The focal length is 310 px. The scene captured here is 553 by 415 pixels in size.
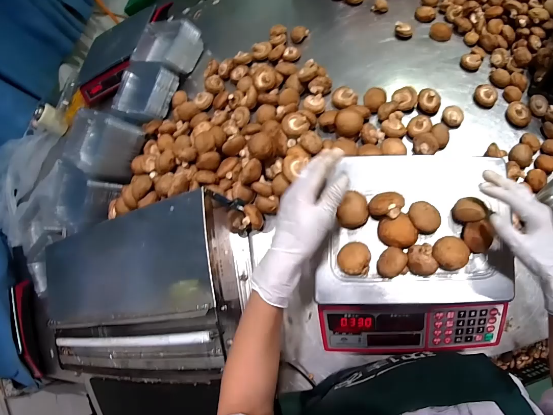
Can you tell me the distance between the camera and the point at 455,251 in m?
0.346

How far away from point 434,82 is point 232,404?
0.657 m

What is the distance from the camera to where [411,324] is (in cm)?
41.9

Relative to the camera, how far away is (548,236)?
0.813 ft

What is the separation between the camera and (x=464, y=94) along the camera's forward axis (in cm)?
53.6

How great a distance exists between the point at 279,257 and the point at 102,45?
1001 millimetres

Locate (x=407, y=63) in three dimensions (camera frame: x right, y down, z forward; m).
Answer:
(0.267, -0.329, 0.601)

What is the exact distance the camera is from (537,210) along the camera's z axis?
0.256m

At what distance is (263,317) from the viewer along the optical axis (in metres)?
0.339

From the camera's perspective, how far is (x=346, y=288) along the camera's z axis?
425 mm

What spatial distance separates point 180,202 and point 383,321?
361 mm

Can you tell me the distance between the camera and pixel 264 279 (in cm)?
34.0

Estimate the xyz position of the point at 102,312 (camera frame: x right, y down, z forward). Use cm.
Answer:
(-33.9, 17.7, 50.0)

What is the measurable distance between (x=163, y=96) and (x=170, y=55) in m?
0.109

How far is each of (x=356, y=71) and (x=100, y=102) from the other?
0.828 metres

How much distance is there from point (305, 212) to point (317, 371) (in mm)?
328

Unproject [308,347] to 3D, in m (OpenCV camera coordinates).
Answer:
(0.049, 0.247, 0.518)

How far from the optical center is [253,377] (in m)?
0.333
